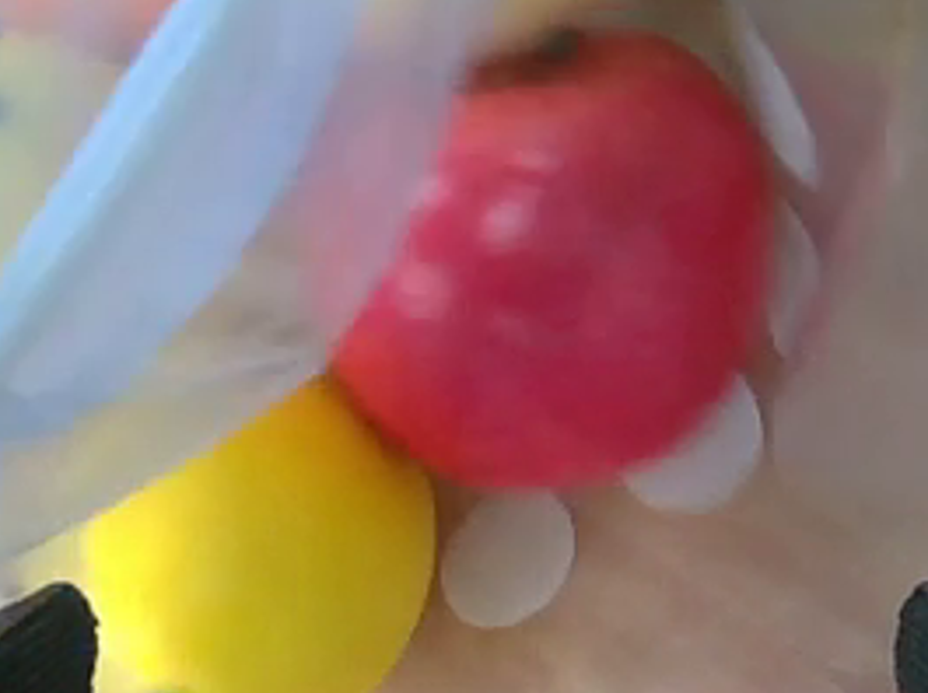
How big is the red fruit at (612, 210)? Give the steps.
Actual size: about 7.9 cm
Endpoints: (480, 484), (689, 53)
Size in pixels = sqrt((689 - 480)^2 + (484 - 53)^2) = 479 px
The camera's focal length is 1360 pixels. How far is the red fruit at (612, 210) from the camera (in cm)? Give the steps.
Distance = focal length * actual size / size in pixels = 1360 * 7.9 / 479 = 22.4 cm
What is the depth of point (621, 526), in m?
0.259
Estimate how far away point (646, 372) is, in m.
0.215
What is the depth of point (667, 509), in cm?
25.6
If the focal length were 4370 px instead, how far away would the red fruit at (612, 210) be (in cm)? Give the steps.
Distance = focal length * actual size / size in pixels = 4370 * 7.9 / 479 = 72.1 cm
